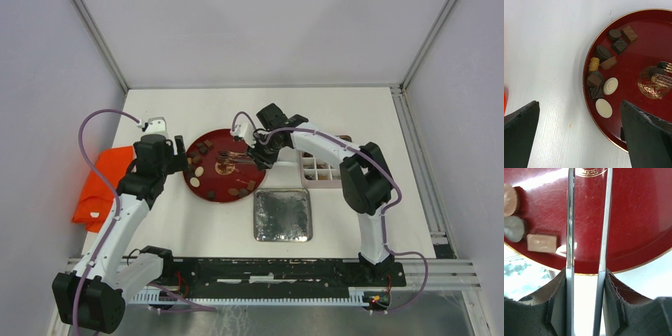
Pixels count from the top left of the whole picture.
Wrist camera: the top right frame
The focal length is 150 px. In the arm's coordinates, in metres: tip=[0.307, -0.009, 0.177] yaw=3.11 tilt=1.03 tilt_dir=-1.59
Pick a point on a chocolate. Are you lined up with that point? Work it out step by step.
Chocolate: at (610, 85)
Where the gripper would land if lowered straight down: (581, 105)
Offset right in the picture ≈ 0.060 m
Offset up in the picture ≈ 0.038 m
Picture right, in the arm's axes = (cos(yaw), sin(yaw)) = (cos(3.11), sin(3.11)) = (-1.000, 0.032)
Picture up, in the arm's axes = (-sin(yaw), cos(yaw)) = (-0.032, -1.000)
Move = offset right × picture right + offset up × picture up = 0.060 × (-1.000, 0.032) + 0.038 × (-0.032, -1.000) = (-0.061, -0.036) m
Goal = tip + move = (0.307, -0.009) + (-0.061, -0.036) = (0.246, -0.045) m
Distance to move = √((-0.061)² + (-0.036)²) = 0.071 m
Lined up (within 0.02 m)? 0.071 ≥ 0.02, so no
